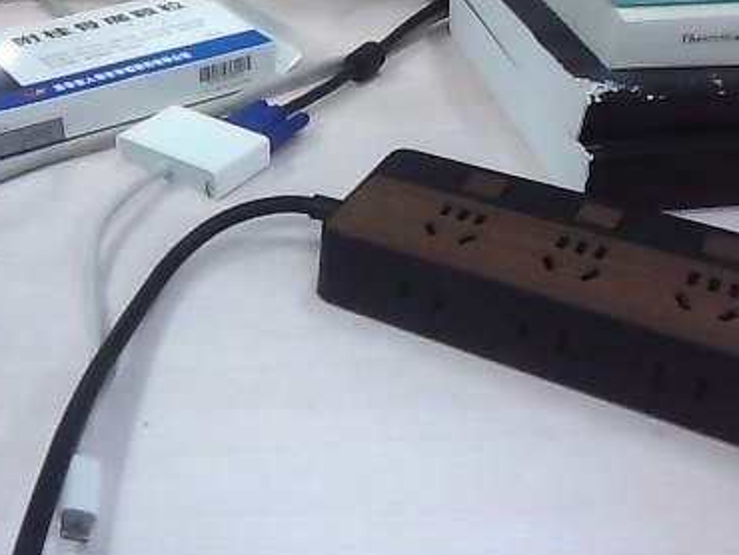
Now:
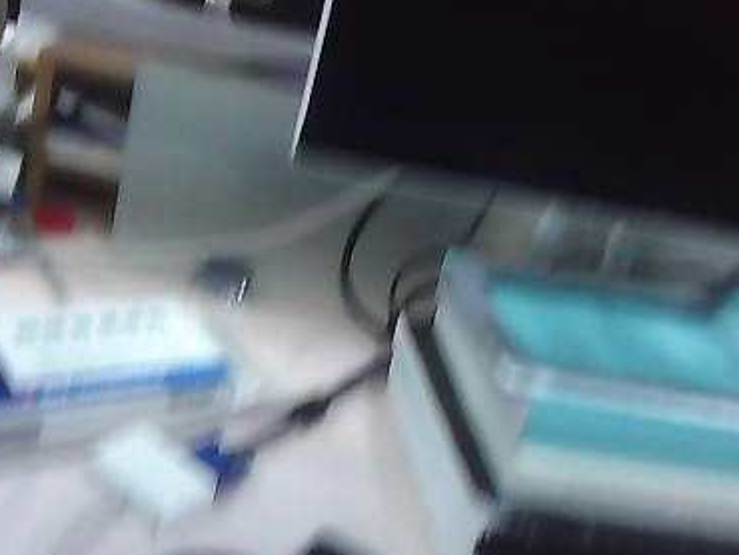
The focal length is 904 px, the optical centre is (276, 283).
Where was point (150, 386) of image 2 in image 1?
[176, 68]
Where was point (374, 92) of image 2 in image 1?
out of view
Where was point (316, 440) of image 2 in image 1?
[377, 91]
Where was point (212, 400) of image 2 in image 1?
[250, 69]
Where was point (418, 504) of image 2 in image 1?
[507, 125]
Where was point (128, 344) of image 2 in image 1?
[143, 30]
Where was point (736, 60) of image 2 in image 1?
out of view
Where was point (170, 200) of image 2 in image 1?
out of view
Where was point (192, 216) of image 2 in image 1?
out of view
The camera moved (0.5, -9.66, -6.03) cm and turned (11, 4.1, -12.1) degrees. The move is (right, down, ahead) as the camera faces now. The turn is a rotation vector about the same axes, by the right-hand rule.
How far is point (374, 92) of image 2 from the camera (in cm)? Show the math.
In image 1: out of view, so can't triangulate
Depth ≈ 43.8 cm
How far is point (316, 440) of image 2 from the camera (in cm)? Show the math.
In image 1: (377, 91)
Lens distortion: small
Corrected for the turn = (377, 91) rotated by (-11, -4.1, 12.1) degrees = (330, 285)
Shift in y = 285 - 440 = -155 px
Pixels from centre = 285 - 283 = 2 px
Depth = (focal length * move down - pixels from centre * move ahead) / shift = (904 * (-9.66) - 2 * (-6.03)) / (-155) = (-8732.64 - (-12.06)) / (-155) = -8720.58 / (-155) = 56.3 cm
